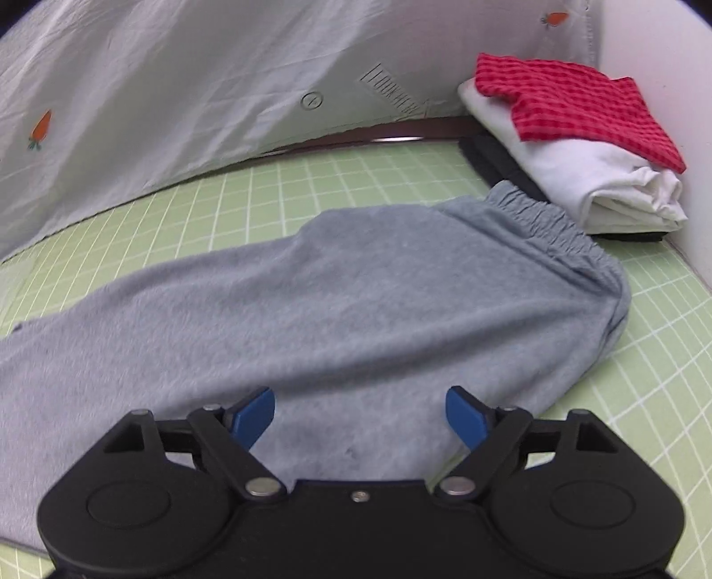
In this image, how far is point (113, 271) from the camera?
0.286 metres

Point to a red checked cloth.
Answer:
(574,103)

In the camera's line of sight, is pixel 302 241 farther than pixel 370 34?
No

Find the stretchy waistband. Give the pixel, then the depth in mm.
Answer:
(552, 227), 250 mm

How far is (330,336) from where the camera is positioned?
20.4cm

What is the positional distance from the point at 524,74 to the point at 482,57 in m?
0.067

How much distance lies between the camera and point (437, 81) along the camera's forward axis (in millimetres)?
396

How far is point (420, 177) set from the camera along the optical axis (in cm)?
39.4

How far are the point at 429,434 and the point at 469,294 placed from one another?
11.0 centimetres

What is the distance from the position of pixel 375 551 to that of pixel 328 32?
0.472 meters

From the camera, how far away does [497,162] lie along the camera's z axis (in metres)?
0.357

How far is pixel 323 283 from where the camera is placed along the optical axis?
0.244m

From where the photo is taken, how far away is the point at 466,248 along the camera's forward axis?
0.256 m

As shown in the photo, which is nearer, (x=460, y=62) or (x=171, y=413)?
(x=171, y=413)

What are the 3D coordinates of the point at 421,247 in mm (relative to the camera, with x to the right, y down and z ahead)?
(47, -50, 264)

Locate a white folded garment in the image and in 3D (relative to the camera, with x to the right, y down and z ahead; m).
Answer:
[601,187], at (0.210, -0.108, 0.221)

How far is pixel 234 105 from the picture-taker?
0.362m

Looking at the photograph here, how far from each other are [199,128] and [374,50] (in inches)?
10.18

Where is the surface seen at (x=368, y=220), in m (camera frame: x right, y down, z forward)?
(0.005, -0.078, 0.282)

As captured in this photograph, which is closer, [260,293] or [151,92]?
[260,293]
